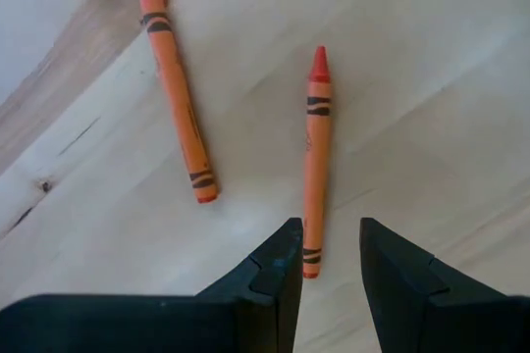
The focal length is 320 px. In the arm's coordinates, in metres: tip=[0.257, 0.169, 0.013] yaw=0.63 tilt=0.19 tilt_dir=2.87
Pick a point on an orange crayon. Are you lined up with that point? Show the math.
Orange crayon: pixel (318, 158)
Going straight down, the gripper lands at: (336, 214)
Error right in the picture: about -0.007 m
Error up in the picture: about 0.024 m
Picture right, in the arm's axes = (cos(yaw), sin(yaw)) = (cos(0.63), sin(0.63)) = (0.808, 0.589)
Picture up, in the arm's axes = (-sin(yaw), cos(yaw)) = (-0.589, 0.808)
Move = error right * picture right + error up * picture up = -0.007 * (0.808, 0.589) + 0.024 * (-0.589, 0.808) = (-0.020, 0.015) m
Goal = tip + move = (0.257, 0.169) + (-0.020, 0.015) = (0.237, 0.184) m
Distance to move = sqrt((-0.020)^2 + 0.015^2) = 0.025 m
Lined up (within 0.02 m)? 0.025 >= 0.02, so no
